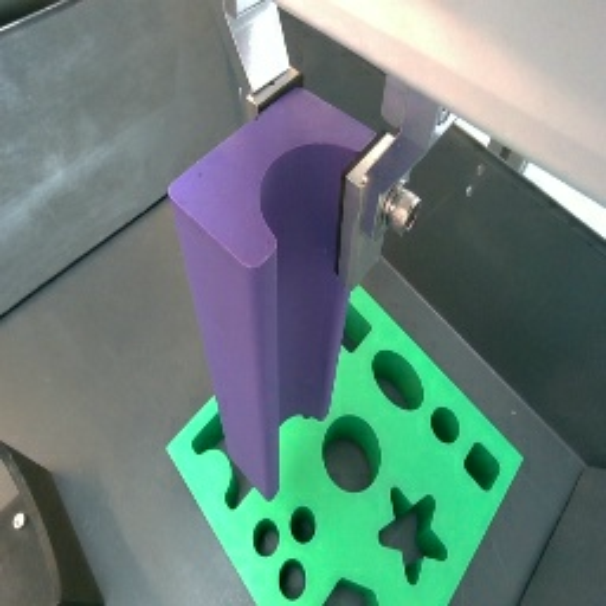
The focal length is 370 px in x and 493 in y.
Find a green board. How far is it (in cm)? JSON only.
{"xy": [427, 465], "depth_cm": 33.0}
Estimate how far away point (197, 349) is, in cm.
43.1
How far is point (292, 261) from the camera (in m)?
0.156
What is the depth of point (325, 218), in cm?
14.2
